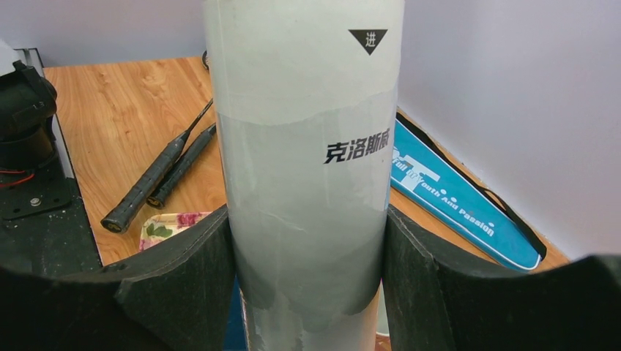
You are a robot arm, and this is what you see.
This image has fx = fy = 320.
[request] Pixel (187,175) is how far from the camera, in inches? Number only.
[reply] 19.9
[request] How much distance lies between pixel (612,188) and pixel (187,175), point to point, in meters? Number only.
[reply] 0.723
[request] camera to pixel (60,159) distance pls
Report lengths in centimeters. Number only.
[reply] 46.3
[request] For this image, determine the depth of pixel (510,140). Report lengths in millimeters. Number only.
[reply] 649
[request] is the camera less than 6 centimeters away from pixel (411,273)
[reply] no
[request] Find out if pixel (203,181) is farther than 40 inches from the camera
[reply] no
